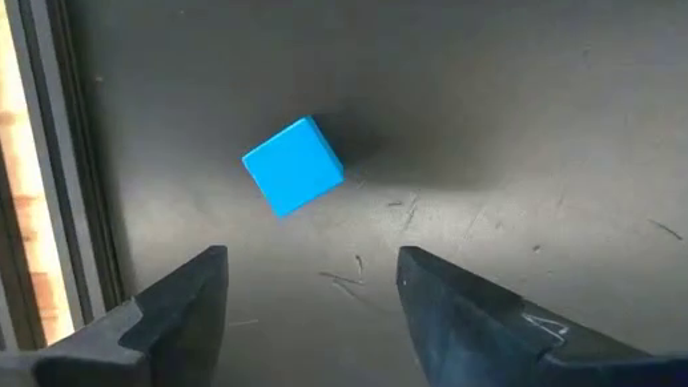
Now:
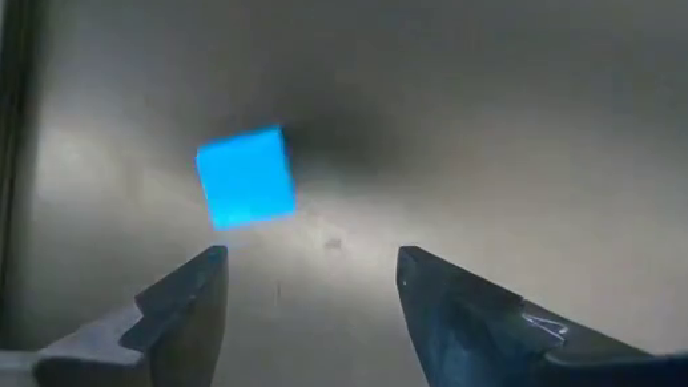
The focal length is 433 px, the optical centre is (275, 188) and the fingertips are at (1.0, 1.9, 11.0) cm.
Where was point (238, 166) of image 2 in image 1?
[279, 154]
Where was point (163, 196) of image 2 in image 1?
[230, 206]
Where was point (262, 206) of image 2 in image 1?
[312, 183]
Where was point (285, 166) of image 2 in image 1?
[323, 144]
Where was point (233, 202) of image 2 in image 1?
[286, 188]
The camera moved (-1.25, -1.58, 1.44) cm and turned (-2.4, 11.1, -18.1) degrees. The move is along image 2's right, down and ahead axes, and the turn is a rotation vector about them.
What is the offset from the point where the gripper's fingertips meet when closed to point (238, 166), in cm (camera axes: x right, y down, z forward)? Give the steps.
Match in image 1: (279, 154)
Lens distortion: small
Corrected for the turn = (279, 154) rotated by (2.4, -11.1, 18.1) degrees = (209, 125)
Shift in y = 125 - 166 = -41 px
Pixels from centre = 125 - 188 = -63 px
Depth = (focal length * move down - pixels from centre * move ahead) / shift = (433 * (-1.58) - (-63) * 1.44) / (-41) = (-684.14 - (-90.72)) / (-41) = -593.42 / (-41) = 14.5 cm
Right of the camera = (x - centre x) * depth / focal length = (238 - 275) * 14.5 / 433 = -1.2 cm
Down from the camera = (y - centre y) * depth / focal length = (166 - 188) * 14.5 / 433 = -0.7 cm
From the fingertips = (right, down, depth) - fingertips = (-1.2, -0.7, 14.5) - (1.0, 1.9, 11.0) = (-2.2, -2.6, 3.5) cm
Is that point where the fingertips would close? no
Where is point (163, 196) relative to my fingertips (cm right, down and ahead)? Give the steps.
Match in image 1: (230, 206)
Lens distortion: small
Corrected for the turn = (230, 206) rotated by (2.4, -11.1, 18.1) degrees = (143, 159)
Shift in y = 159 - 196 = -37 px
Pixels from centre = 159 - 188 = -29 px
Depth = (focal length * move down - pixels from centre * move ahead) / shift = (433 * (-1.58) - (-29) * 1.44) / (-37) = (-684.14 - (-41.76)) / (-37) = -642.38 / (-37) = 17.4 cm
Right of the camera = (x - centre x) * depth / focal length = (163 - 275) * 17.4 / 433 = -4.5 cm
Down from the camera = (y - centre y) * depth / focal length = (196 - 188) * 17.4 / 433 = 0.3 cm
From the fingertips = (right, down, depth) - fingertips = (-4.5, 0.3, 17.4) - (1.0, 1.9, 11.0) = (-5.5, -1.6, 6.4) cm
Is that point where the fingertips would close? no
